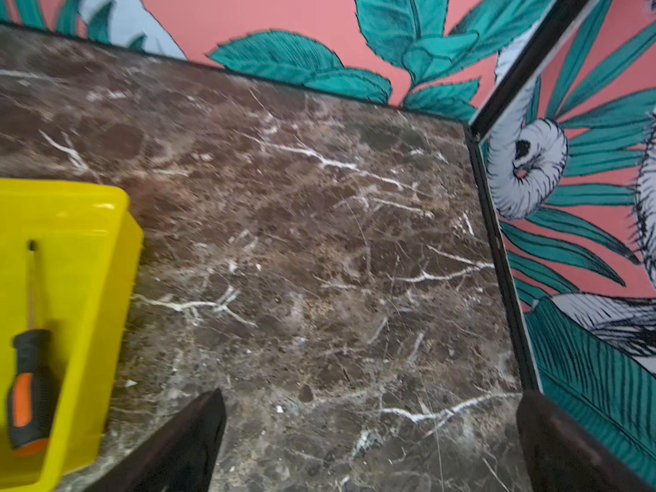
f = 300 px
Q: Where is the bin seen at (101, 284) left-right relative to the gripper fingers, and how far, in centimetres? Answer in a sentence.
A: Laterally, the bin seen at (101, 284) lies away from the gripper tips by 23 cm left.
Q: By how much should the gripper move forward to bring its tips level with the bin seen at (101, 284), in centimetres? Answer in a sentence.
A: For the fingertips to be even with the bin seen at (101, 284), the arm must advance 15 cm.
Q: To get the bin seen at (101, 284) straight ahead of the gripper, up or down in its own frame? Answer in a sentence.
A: In the end effector's frame, pointing straight at the bin seen at (101, 284) requires the gripper to move down.
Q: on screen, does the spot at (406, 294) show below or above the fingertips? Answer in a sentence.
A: In the picture, the spot at (406, 294) is above the fingertips.
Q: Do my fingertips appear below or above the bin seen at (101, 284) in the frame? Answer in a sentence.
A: The fingertips appear below the bin seen at (101, 284) in the frame.
